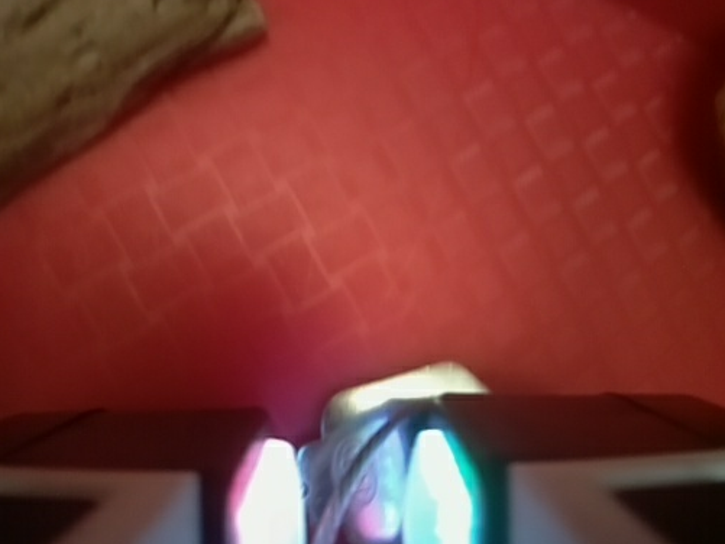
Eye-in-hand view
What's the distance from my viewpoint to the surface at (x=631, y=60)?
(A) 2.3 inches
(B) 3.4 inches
B
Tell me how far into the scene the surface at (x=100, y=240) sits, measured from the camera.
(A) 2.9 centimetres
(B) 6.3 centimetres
B
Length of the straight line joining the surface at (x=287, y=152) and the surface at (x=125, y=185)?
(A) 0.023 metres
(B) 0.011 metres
A
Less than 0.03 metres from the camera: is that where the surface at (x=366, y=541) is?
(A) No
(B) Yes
A
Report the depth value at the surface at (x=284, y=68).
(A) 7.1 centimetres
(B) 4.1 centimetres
A
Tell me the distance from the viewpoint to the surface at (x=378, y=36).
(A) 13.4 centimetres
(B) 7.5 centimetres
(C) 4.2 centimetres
B
